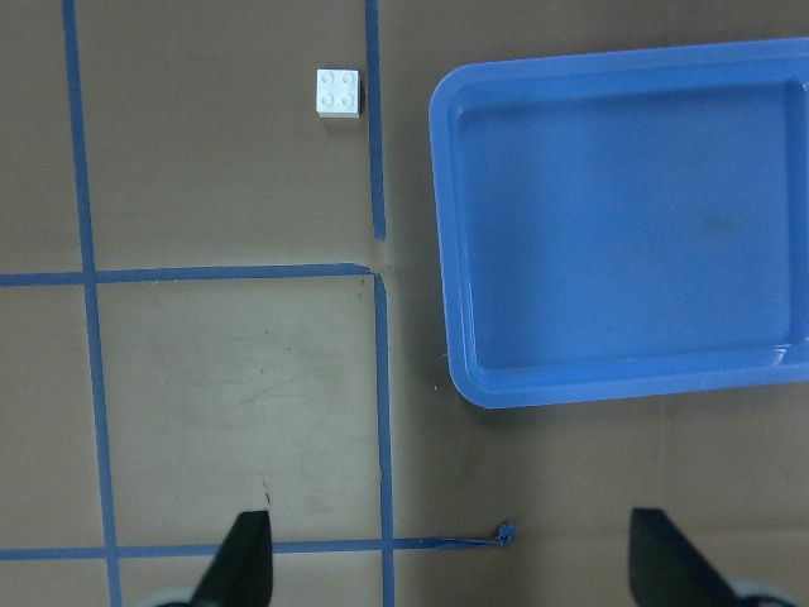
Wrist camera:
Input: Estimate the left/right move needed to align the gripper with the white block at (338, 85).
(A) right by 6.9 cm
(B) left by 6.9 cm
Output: B
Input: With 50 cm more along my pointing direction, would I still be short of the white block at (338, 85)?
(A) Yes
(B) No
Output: B
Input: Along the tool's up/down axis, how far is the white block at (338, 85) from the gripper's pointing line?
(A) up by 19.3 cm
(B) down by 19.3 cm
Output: A
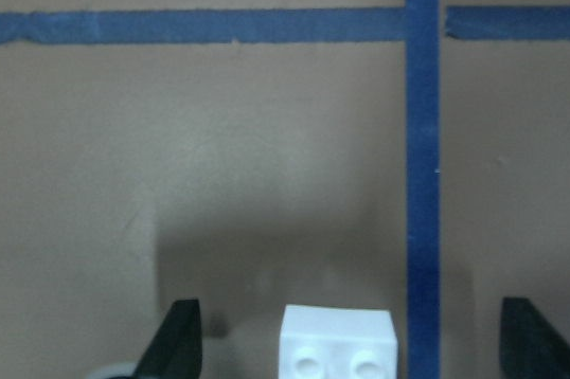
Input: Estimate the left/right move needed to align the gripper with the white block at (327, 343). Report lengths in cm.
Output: left by 0.9 cm
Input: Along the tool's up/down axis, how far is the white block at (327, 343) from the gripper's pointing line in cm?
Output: down by 0.1 cm
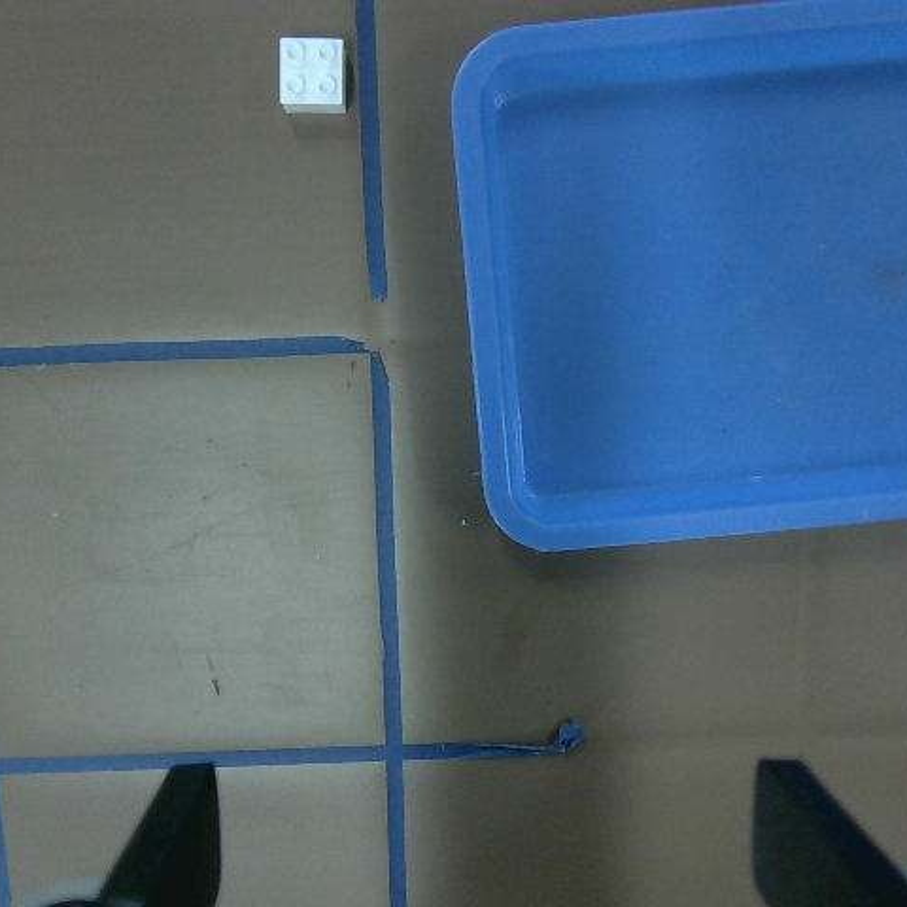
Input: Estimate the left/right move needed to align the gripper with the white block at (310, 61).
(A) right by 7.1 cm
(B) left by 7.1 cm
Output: B
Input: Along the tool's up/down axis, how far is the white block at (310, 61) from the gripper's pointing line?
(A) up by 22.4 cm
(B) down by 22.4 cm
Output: A
